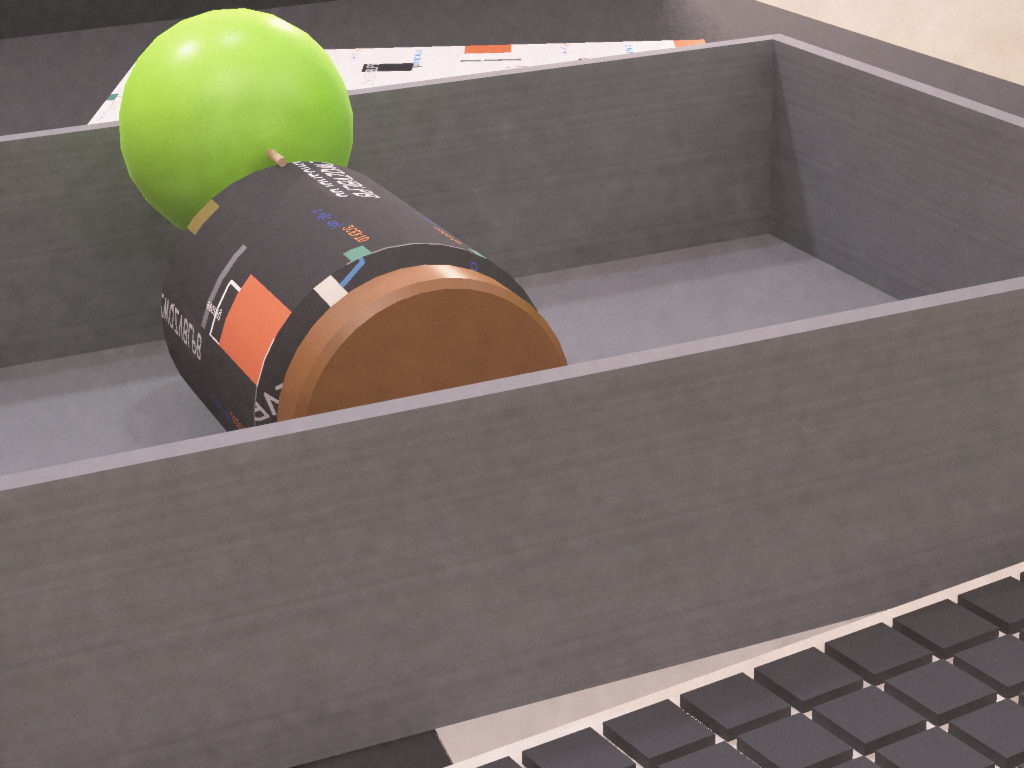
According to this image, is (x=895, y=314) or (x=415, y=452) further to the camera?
(x=895, y=314)

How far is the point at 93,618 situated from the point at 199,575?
2.2 cm

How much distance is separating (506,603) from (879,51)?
25.86 inches

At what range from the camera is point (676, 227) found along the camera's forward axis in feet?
2.35

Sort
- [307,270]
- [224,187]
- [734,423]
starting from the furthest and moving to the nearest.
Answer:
1. [224,187]
2. [307,270]
3. [734,423]

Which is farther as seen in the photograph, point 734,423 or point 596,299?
point 596,299

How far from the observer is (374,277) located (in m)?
0.47

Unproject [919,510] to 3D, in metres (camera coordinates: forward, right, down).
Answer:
(0.468, 0.095, 0.030)

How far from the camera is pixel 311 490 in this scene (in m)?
0.40

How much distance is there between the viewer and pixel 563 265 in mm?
701

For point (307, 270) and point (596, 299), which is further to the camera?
point (596, 299)

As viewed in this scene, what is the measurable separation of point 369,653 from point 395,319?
0.08m

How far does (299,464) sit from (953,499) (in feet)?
0.54

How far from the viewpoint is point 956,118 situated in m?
0.62

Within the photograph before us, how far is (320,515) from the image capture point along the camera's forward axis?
0.40m

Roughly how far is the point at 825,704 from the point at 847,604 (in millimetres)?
68

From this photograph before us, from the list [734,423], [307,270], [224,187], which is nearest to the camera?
[734,423]

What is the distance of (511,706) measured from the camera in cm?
43.7

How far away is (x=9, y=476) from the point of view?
37.7 cm

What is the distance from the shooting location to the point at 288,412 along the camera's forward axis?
46.5cm

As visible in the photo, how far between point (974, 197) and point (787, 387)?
0.665 feet

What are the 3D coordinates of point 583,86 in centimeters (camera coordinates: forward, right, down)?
(68.1, 2.4, -10.1)

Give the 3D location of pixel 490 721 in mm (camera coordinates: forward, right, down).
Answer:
(433, -5, 73)
